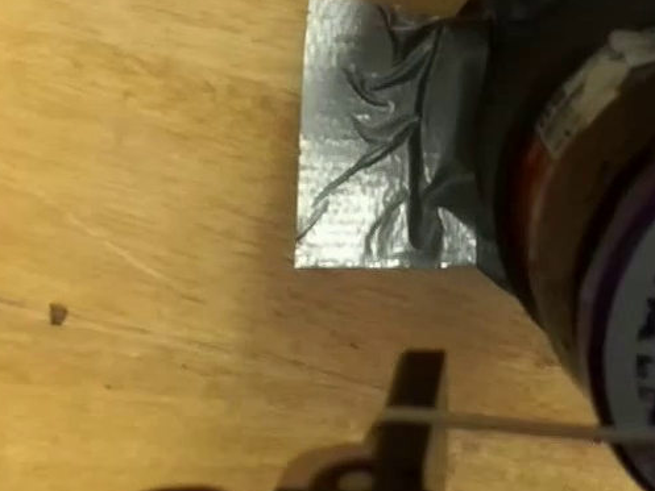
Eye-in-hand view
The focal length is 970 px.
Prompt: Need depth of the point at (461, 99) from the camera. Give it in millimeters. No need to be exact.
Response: 244 millimetres

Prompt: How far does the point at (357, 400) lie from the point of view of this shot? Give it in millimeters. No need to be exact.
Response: 273 millimetres

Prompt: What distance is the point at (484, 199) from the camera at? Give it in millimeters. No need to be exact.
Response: 241 millimetres

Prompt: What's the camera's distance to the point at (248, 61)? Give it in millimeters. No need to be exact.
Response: 248 millimetres

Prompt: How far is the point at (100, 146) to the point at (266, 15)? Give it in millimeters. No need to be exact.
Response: 54 millimetres

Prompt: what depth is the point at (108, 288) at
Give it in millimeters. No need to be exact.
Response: 270 millimetres

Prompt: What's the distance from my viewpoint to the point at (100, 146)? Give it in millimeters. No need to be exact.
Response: 258 millimetres

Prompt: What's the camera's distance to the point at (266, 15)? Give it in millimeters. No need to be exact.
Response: 244 millimetres

